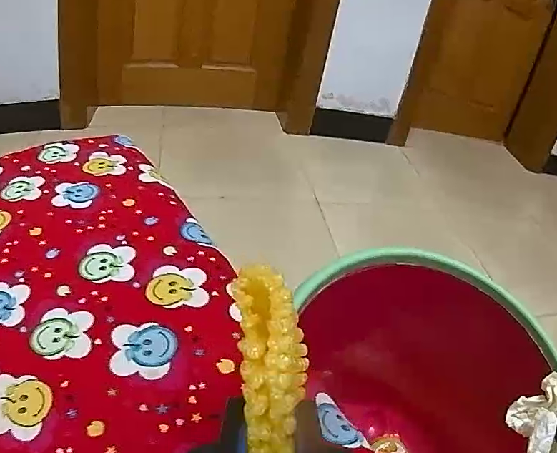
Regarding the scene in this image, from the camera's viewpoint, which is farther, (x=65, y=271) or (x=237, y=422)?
(x=65, y=271)

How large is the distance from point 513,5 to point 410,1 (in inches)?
28.67

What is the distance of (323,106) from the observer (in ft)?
5.62

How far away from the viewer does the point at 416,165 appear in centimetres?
176.1

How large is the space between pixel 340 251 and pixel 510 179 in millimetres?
1216

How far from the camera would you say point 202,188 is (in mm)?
1347

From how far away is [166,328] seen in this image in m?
0.23

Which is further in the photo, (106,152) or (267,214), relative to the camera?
(267,214)

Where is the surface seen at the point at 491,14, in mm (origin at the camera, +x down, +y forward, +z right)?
(-1053, 1754, 995)

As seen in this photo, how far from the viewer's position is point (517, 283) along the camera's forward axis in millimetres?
1267

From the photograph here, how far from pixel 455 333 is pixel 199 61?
161.7cm

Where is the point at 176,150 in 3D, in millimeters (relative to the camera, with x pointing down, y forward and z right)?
(-273, 1508, -353)

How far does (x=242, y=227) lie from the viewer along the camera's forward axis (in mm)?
1230

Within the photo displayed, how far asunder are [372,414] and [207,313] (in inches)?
12.61

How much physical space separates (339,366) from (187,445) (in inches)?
9.79

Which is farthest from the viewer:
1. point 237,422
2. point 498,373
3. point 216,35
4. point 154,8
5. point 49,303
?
point 216,35

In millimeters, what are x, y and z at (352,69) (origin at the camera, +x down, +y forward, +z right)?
(-619, 1629, 282)

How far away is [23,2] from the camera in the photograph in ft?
3.97

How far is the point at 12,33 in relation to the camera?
4.162 feet

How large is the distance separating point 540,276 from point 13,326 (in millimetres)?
1546

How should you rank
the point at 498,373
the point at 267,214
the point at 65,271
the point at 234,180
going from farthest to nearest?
1. the point at 234,180
2. the point at 267,214
3. the point at 498,373
4. the point at 65,271

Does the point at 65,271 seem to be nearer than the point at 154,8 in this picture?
Yes

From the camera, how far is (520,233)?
5.013 ft
